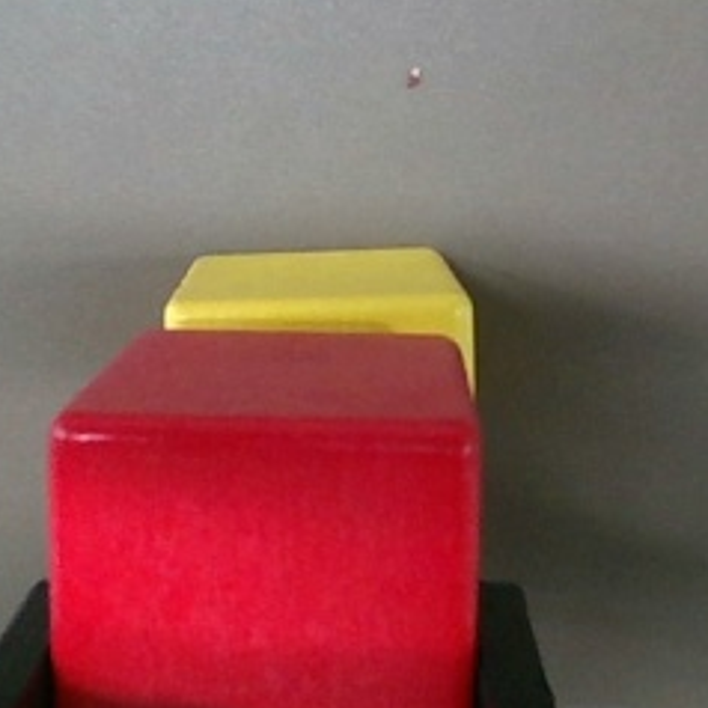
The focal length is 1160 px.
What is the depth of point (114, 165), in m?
0.23
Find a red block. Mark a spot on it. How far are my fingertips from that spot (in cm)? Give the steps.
Where the fingertips would meet: pixel (273, 645), depth ≈ 16.4 cm
Red block: pixel (266, 492), depth ≈ 12.8 cm
Forward = object depth − fingertip depth = 12.8 − 16.4 = -3.6 cm
Right of the fingertips ≈ 0.2 cm
Down from the fingertips ≈ -3.1 cm
Total distance = √(forward² + right² + down²) = √((-3.6)² + 0.2² + (-3.1)²) = 4.8 cm
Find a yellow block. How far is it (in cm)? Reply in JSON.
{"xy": [391, 293], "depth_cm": 19.3}
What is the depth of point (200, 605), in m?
0.13
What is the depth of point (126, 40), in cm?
22.3
